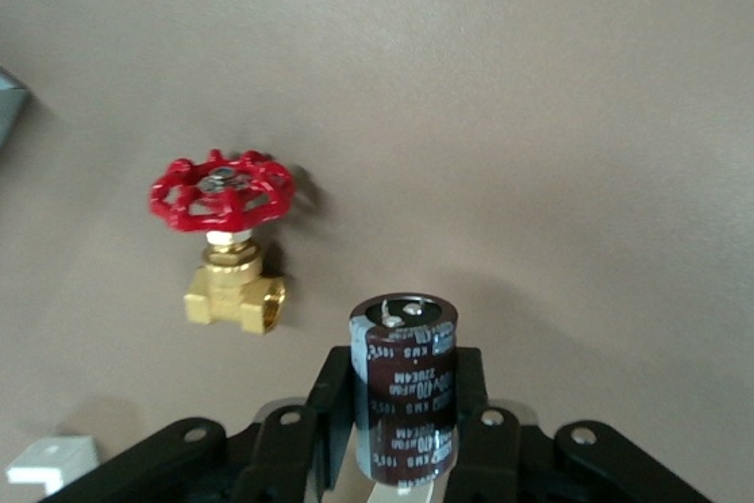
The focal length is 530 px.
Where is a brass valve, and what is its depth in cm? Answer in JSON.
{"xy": [231, 240], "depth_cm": 20.5}
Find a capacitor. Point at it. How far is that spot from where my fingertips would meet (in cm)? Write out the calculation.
Where the fingertips would meet: at (403, 395), depth ≈ 16.4 cm
Capacitor: at (403, 387), depth ≈ 13.6 cm
Forward = object depth − fingertip depth = 13.6 − 16.4 = -2.8 cm
Right of the fingertips ≈ 0.2 cm
Down from the fingertips ≈ -1.3 cm
Straight-line distance = √(forward² + right² + down²) = √((-2.8)² + 0.2² + (-1.3)²) = 3.1 cm
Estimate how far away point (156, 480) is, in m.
0.096
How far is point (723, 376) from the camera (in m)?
0.220
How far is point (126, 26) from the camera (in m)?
0.221
